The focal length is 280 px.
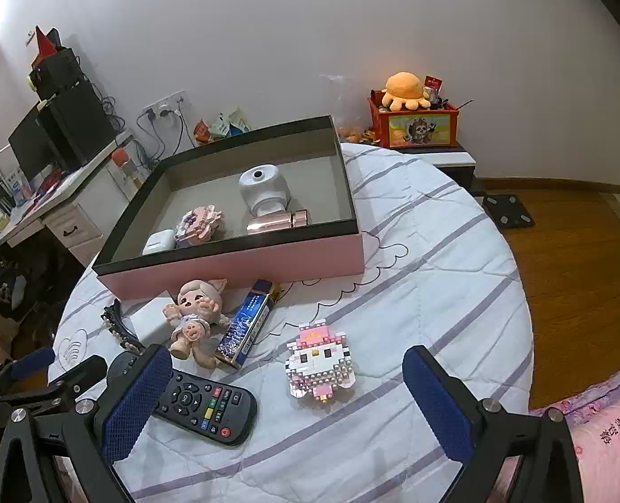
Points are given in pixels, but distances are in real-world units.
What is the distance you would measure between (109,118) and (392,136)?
131.8 centimetres

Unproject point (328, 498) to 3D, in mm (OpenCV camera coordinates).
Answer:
(15, 147, 117)

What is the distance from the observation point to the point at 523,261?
38.76 inches

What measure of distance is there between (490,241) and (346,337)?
16.9 centimetres

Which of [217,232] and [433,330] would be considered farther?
[217,232]

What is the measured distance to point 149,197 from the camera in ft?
1.165

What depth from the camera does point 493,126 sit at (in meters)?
1.062

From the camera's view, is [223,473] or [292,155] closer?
[223,473]

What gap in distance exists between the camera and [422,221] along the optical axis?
261 millimetres

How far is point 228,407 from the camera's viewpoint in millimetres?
164

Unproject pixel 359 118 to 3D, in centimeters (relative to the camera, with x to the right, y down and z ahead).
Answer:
(22.3, -57.7, 108.9)

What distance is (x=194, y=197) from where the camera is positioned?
0.380 m

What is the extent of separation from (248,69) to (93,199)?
83.2 centimetres

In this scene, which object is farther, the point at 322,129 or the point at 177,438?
the point at 322,129

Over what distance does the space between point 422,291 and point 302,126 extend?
27.8cm

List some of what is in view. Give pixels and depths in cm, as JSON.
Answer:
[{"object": "dark blue box", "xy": [248, 323], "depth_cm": 20.7}, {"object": "white quilt", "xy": [403, 285], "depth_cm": 21.6}, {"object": "pink box", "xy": [246, 263], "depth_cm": 22.6}]

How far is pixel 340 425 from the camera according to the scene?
0.151 metres

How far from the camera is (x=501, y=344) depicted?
162mm
